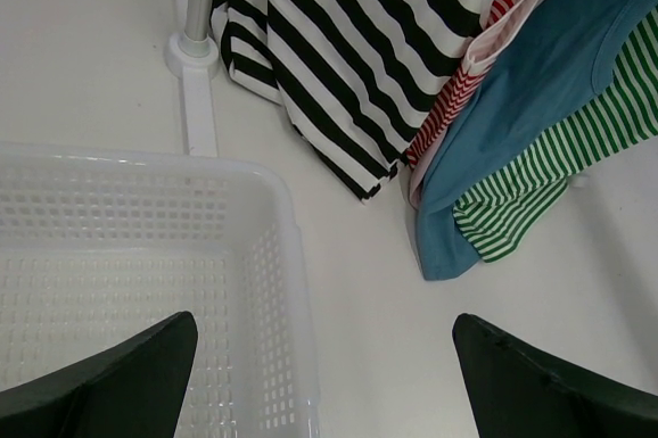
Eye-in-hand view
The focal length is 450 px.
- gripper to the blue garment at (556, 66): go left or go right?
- Pretty sure it's right.
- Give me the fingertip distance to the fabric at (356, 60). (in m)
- Roughly 0.409 m.
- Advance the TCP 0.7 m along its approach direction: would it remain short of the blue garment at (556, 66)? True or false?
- False.
